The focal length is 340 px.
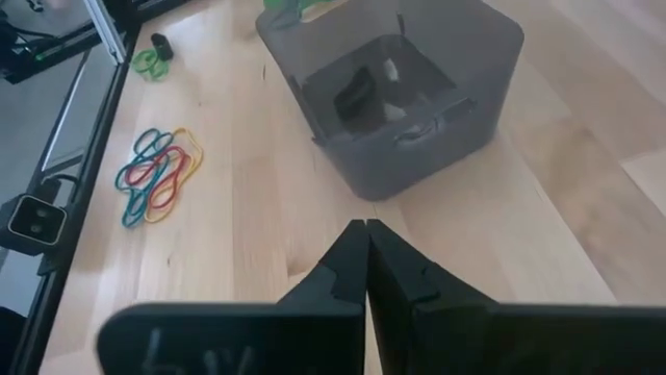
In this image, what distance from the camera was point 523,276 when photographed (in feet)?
0.66

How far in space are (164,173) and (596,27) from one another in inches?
16.70

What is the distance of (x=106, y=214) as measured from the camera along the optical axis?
14.11 inches

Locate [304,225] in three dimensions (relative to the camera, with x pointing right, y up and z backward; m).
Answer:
(-0.022, -0.031, -0.269)

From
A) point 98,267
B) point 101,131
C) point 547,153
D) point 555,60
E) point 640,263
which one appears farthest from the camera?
point 101,131

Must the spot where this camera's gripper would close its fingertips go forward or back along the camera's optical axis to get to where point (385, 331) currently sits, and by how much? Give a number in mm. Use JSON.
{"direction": "back", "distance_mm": 27}

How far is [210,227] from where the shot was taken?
29.9 centimetres

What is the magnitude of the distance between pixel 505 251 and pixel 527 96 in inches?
5.20

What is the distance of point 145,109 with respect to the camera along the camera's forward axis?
44.5 cm

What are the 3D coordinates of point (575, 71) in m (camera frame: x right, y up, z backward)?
(0.191, 0.090, -0.262)

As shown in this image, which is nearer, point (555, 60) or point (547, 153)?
point (547, 153)

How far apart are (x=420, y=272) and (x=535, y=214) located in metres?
0.18

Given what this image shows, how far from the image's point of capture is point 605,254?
0.19 m

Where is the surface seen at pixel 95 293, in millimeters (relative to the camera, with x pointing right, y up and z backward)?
(-214, -97, -304)

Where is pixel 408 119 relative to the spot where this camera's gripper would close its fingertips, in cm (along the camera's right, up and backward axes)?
(3.3, 5.7, -8.2)

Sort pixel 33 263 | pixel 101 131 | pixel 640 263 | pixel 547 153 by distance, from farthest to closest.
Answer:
1. pixel 101 131
2. pixel 33 263
3. pixel 547 153
4. pixel 640 263

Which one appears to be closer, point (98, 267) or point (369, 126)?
point (369, 126)

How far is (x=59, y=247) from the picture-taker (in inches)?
13.31

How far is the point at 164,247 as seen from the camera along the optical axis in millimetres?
306

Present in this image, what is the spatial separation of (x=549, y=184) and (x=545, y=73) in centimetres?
10.5

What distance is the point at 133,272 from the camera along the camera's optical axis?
302mm

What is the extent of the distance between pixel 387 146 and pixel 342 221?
8.1cm

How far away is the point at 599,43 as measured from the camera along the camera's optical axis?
0.27 metres

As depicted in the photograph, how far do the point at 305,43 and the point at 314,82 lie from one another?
0.125ft

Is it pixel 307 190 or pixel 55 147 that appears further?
pixel 55 147

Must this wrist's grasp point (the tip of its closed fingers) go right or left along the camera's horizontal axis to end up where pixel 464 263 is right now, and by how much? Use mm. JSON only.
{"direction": "right", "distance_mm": 74}

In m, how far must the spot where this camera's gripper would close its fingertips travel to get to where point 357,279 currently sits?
0.04
